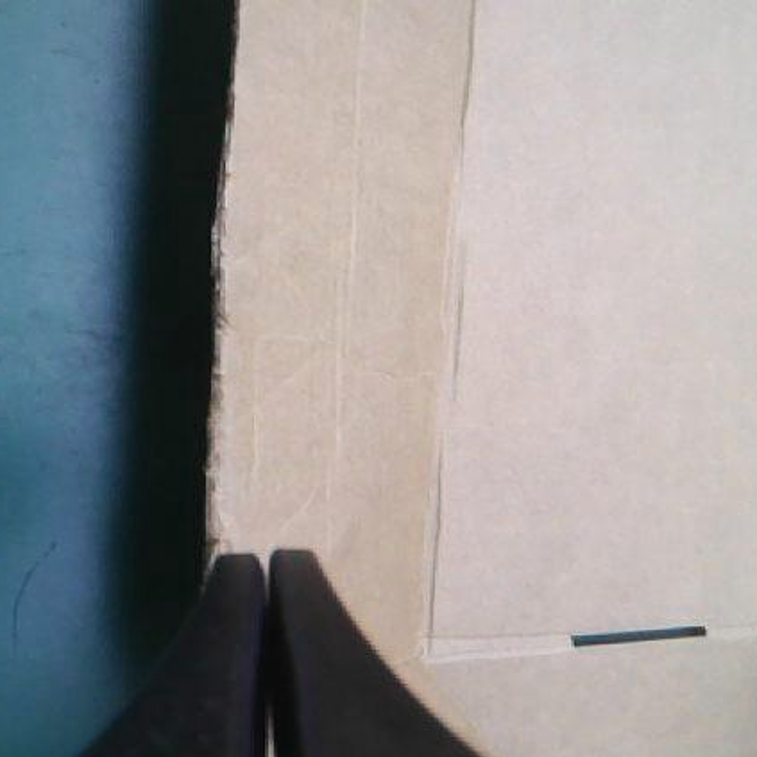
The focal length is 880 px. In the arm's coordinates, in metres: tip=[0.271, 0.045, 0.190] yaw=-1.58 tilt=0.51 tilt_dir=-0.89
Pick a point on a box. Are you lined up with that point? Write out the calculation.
Box: pixel (587, 358)
Going straight down, the gripper lands at: (89, 496)
Gap right in the picture: about 0.159 m
Gap up in the picture: about 0.029 m
Picture right, in the arm's axes = (cos(yaw), sin(yaw)) = (cos(-1.58), sin(-1.58)) = (-0.009, -1.000)
Picture up, in the arm's axes = (-sin(yaw), cos(yaw)) = (1.000, -0.009)
Move = gap right * picture right + gap up * picture up = 0.159 * (-0.009, -1.000) + 0.029 * (1.000, -0.009) = (0.028, -0.159) m
New position = tip + move = (0.271, 0.045) + (0.028, -0.159) = (0.299, -0.114) m
Distance to move = sqrt(0.028^2 + (-0.159)^2) = 0.161 m
Lined up (within 0.02 m)? 0.161 >= 0.02, so no
